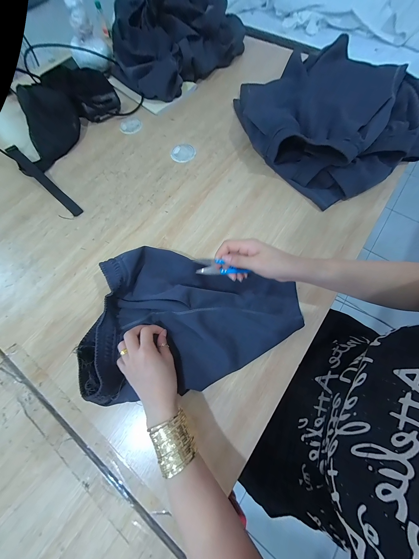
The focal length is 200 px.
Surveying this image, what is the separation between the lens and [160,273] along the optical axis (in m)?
0.376

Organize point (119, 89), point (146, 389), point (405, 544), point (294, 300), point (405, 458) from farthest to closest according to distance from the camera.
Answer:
1. point (119, 89)
2. point (294, 300)
3. point (146, 389)
4. point (405, 458)
5. point (405, 544)

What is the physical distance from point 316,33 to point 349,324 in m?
1.037

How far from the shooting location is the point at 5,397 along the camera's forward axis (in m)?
0.342

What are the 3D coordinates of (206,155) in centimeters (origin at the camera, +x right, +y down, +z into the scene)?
(-0.9, -33.3, 52.5)

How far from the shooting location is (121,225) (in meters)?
0.460

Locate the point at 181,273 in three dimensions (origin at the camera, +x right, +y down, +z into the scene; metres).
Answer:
(-0.054, -0.012, 0.385)

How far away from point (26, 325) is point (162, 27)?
852 millimetres

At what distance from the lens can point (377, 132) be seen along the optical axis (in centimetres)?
41.1

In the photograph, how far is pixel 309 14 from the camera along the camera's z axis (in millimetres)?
689

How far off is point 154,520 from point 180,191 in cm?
60.1

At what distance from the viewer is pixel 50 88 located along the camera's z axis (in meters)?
0.544

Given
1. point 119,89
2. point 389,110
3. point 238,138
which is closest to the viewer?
point 389,110

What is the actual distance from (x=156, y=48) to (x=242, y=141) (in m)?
0.364

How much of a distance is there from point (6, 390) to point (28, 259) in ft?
0.850

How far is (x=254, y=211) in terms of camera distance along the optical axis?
0.461 meters

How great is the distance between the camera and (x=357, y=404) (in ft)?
0.641

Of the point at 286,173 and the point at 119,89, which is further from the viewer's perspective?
the point at 119,89

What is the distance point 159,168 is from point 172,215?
15.4 centimetres

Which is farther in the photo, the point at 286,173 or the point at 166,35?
the point at 166,35

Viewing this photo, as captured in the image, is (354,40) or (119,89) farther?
(354,40)

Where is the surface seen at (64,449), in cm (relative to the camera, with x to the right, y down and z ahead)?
(-23.4, 27.4, 31.7)

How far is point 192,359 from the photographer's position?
33.0 centimetres
